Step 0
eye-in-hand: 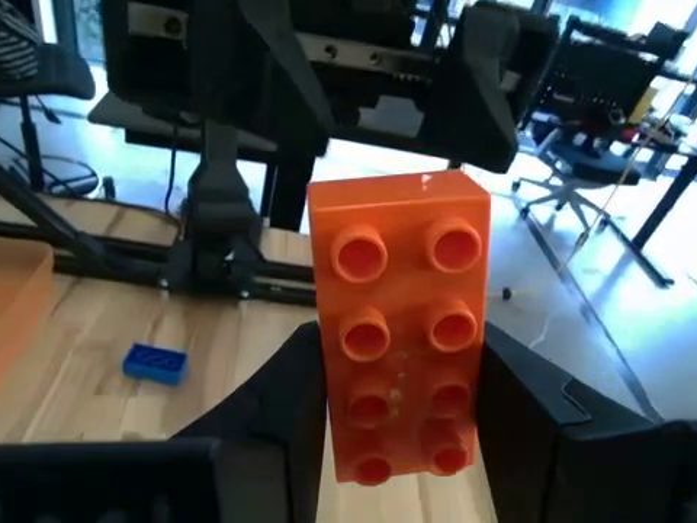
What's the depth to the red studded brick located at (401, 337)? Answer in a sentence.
It's roughly 9.0 cm from the lens.
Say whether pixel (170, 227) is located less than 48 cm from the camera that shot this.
no
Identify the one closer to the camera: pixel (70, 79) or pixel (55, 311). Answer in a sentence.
It looks like pixel (55, 311) is nearer.
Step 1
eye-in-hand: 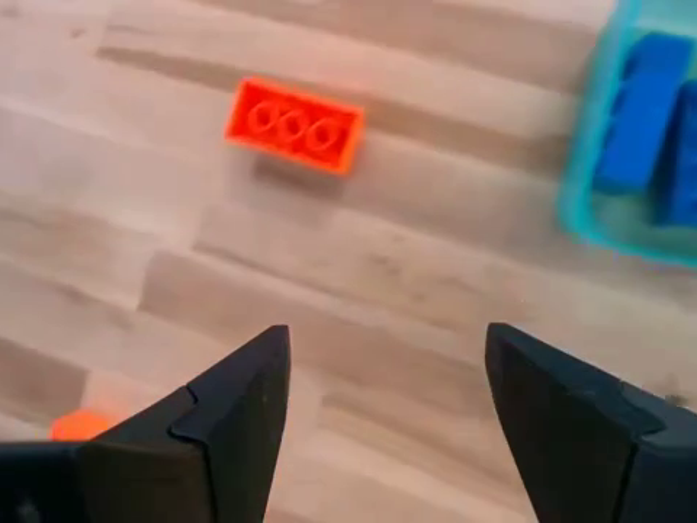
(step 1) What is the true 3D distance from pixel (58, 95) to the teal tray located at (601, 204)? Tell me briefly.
Roughly 31.7 cm in a straight line.
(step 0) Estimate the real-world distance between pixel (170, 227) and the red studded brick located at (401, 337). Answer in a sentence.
That's roughly 73.8 cm.
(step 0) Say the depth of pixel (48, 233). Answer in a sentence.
It's about 59.0 cm away.
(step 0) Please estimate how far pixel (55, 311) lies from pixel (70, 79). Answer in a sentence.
I'd say 138.0 cm.
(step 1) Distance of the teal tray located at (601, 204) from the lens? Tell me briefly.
Close to 23.9 cm.
